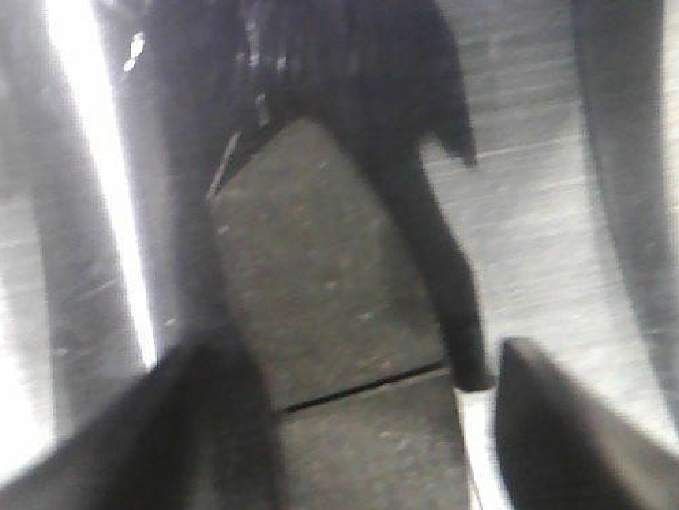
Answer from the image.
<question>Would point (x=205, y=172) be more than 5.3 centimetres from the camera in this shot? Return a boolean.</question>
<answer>true</answer>
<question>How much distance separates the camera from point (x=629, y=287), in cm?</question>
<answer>about 14.0 centimetres</answer>
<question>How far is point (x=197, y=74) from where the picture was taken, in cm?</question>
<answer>about 12.9 centimetres</answer>
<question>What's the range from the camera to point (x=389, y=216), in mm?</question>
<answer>about 134 millimetres</answer>
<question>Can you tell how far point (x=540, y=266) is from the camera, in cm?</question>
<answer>about 13.9 centimetres</answer>
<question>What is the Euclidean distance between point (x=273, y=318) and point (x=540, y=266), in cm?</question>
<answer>about 5.7 centimetres</answer>
